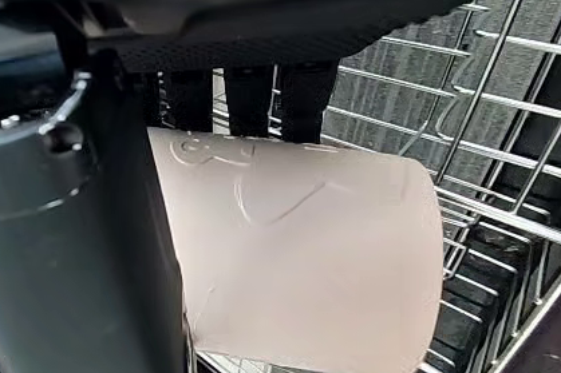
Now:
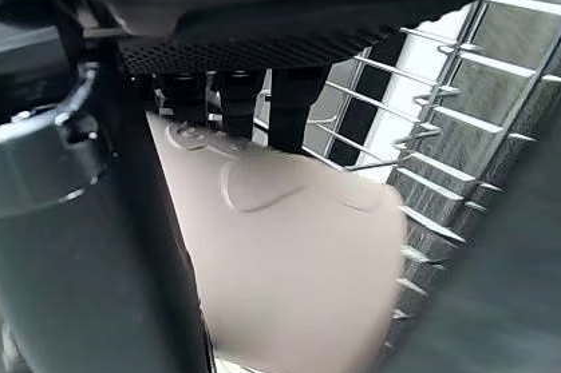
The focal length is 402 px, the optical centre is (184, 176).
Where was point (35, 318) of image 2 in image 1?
on the gripper
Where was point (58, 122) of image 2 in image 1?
moved
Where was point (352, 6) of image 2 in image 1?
on the gripper
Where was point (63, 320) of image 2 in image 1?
on the gripper
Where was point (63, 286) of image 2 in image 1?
on the gripper
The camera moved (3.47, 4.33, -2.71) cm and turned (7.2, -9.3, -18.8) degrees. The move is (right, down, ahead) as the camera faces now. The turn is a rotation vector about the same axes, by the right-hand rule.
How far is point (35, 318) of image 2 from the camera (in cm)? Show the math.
Match in image 1: it moves with the camera, so can't triangulate
Depth by eye ≈ 6.3 cm
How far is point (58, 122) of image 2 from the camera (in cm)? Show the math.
Match in image 1: it moved, so can't triangulate
Depth by eye ≈ 5.1 cm
